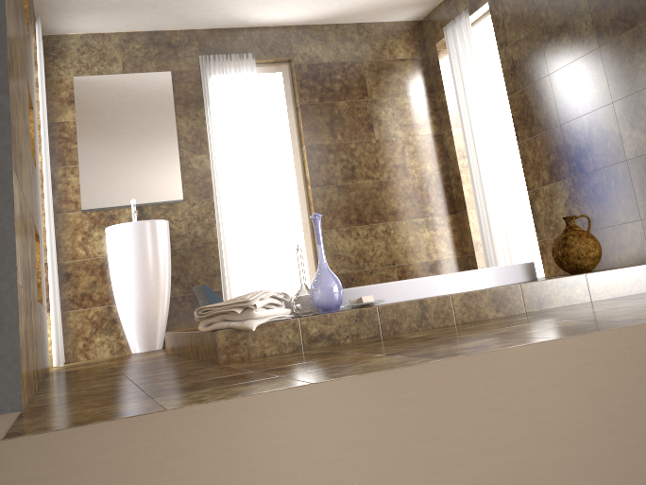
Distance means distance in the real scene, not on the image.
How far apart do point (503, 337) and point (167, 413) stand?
1.09 meters

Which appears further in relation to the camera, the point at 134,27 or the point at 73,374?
the point at 134,27

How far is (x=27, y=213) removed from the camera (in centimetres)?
333

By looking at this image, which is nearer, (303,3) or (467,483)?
(467,483)

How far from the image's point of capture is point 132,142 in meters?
6.43

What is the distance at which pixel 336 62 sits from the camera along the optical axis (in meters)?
6.98

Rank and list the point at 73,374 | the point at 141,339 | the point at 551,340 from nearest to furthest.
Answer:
the point at 551,340 → the point at 73,374 → the point at 141,339

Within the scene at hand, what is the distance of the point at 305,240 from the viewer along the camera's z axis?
685 centimetres

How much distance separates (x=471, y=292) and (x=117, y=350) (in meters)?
3.47

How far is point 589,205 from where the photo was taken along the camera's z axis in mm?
5302

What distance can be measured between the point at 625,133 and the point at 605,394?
3.98 metres

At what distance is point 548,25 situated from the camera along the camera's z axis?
5386mm

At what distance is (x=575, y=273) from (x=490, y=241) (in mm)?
2574

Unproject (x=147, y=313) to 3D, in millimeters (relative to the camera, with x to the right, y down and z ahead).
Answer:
(-1232, 478, 5969)

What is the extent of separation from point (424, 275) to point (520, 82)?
1925 millimetres

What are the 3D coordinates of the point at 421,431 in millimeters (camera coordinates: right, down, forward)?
(130, 241, 1146)

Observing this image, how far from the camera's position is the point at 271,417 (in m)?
1.52

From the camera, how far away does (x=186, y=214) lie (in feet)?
21.3

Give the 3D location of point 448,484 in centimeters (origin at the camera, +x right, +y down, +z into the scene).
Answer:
(12, 22, 84)

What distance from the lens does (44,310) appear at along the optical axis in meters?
4.71

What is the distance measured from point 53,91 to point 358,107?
8.26 ft

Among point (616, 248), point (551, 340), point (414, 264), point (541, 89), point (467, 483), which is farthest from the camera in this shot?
point (414, 264)

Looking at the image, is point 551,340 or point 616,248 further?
point 616,248
